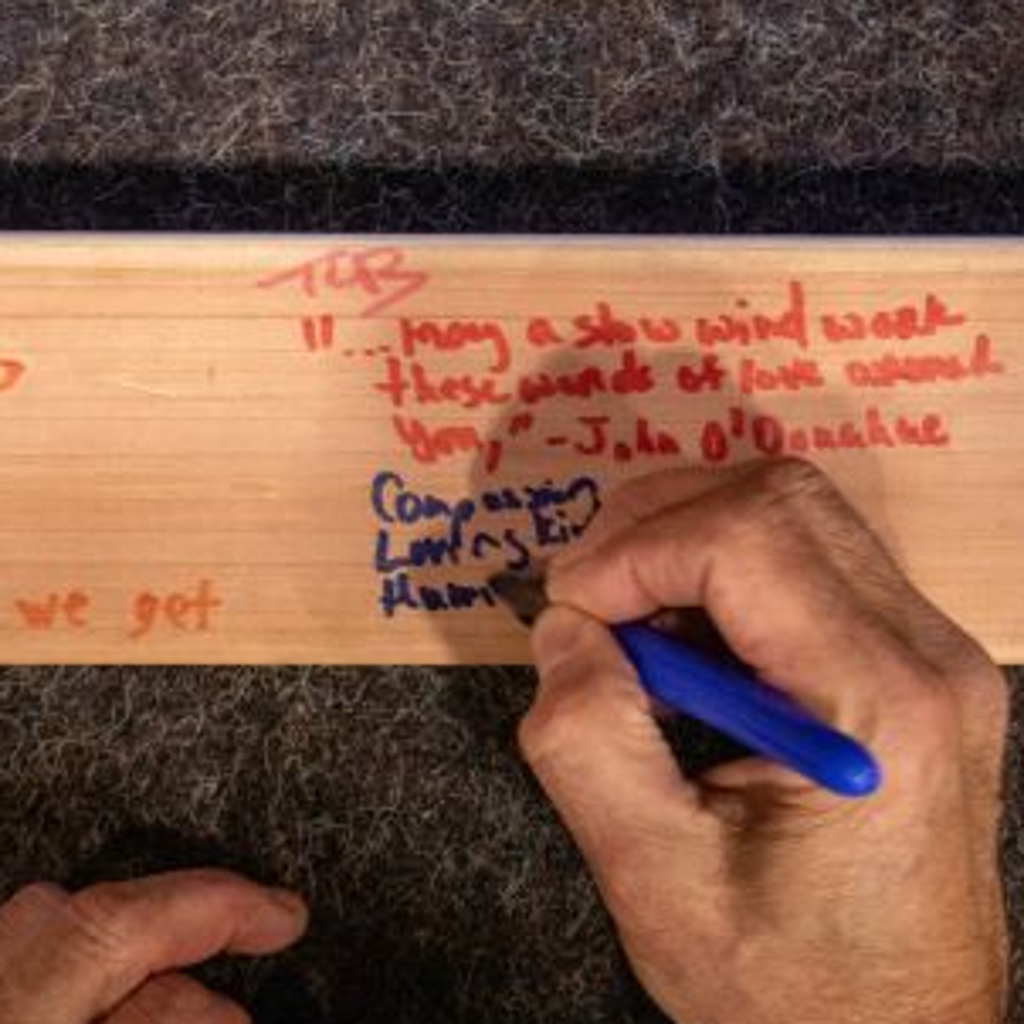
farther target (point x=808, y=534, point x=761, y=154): Point x=761, y=154.
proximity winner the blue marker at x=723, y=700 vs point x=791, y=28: The blue marker at x=723, y=700.
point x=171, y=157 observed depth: 29.8 in.
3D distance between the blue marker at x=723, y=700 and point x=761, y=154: 10.2 in.
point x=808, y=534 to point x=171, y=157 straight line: 11.6 in.
